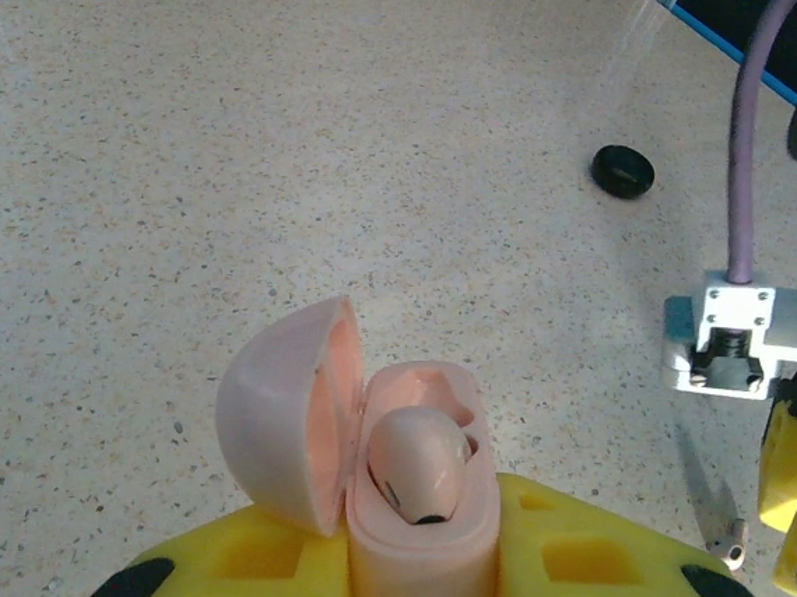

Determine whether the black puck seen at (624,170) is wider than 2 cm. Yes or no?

yes

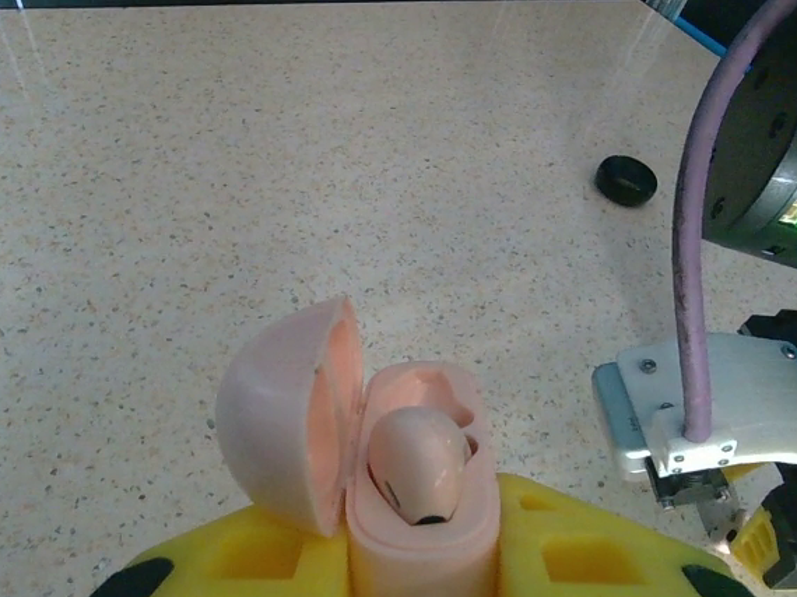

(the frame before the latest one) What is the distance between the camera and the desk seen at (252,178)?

33.9 cm

